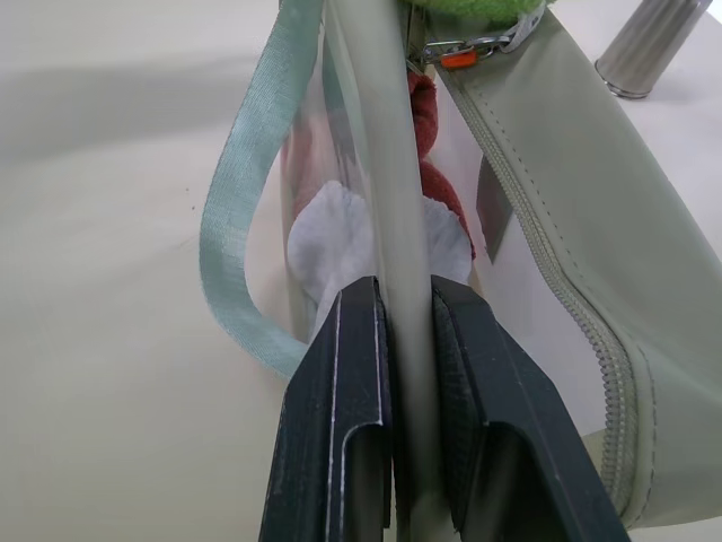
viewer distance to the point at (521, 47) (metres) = 0.120
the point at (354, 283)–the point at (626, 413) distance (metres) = 0.052
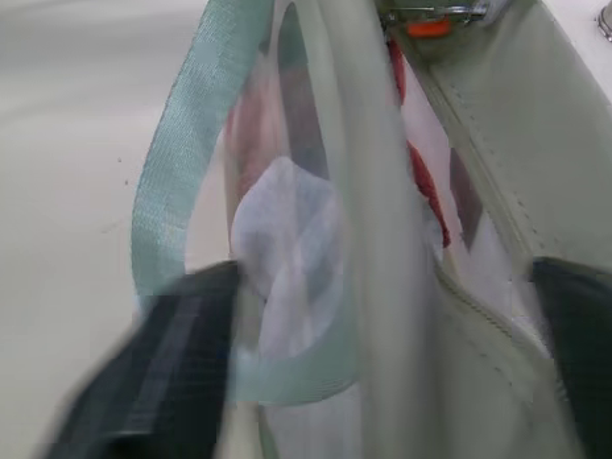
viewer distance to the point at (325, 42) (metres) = 0.108
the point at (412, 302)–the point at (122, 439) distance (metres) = 0.044
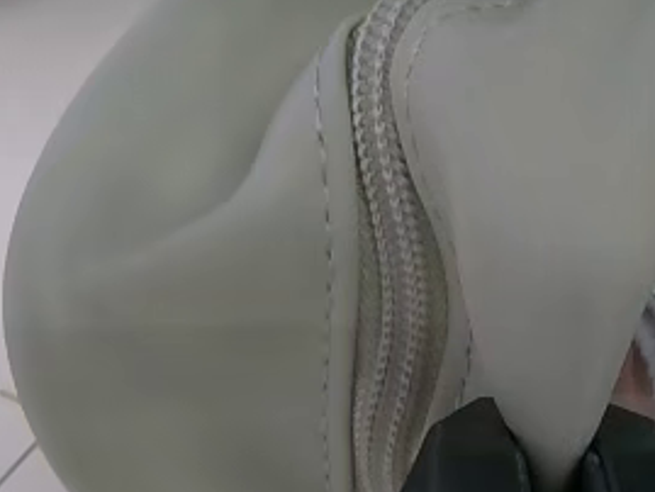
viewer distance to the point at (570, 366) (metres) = 0.080
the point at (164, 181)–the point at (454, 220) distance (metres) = 0.038
